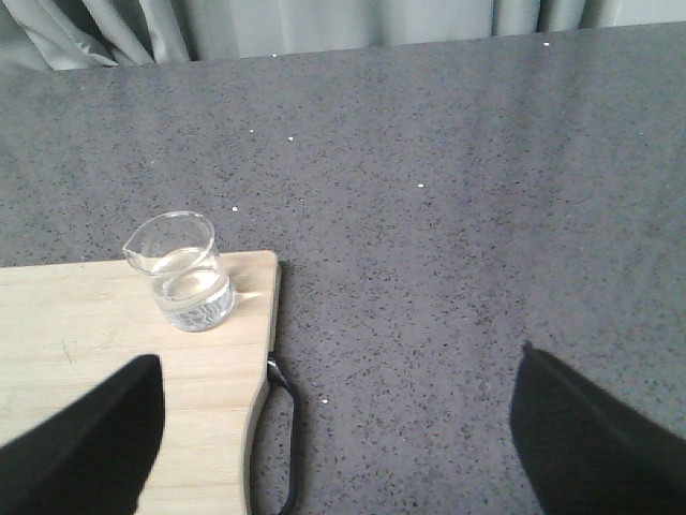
What's the camera's distance to the black handle at (277, 378)? Roughly is fine. -> 306 mm
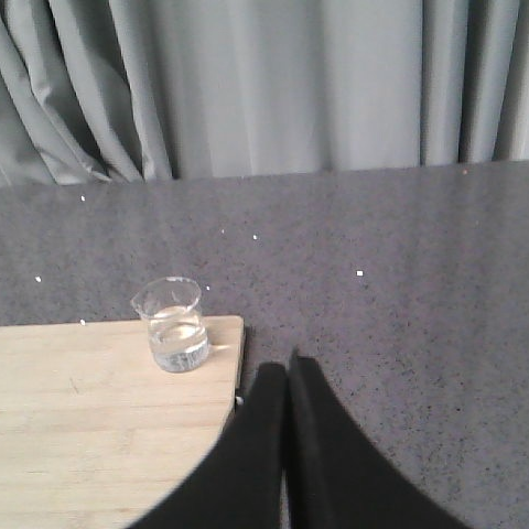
What's the camera's distance to the wooden board at (64, 430)? Roughly is fine. -> 383 mm
